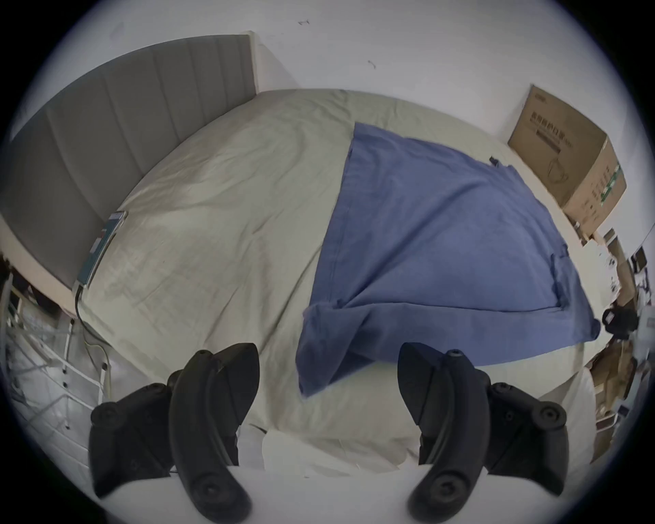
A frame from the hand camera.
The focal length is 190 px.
the point at (286, 206) depth: 23.8 cm
the point at (278, 378) camera distance: 13.7 cm
farther of the point at (380, 139) and the point at (210, 162): the point at (380, 139)
greater camera distance (the point at (291, 321), the point at (287, 391)): the point at (291, 321)
the point at (308, 275) observed depth: 18.8 cm
3D distance between the point at (210, 162) and the point at (286, 206): 22.7 cm
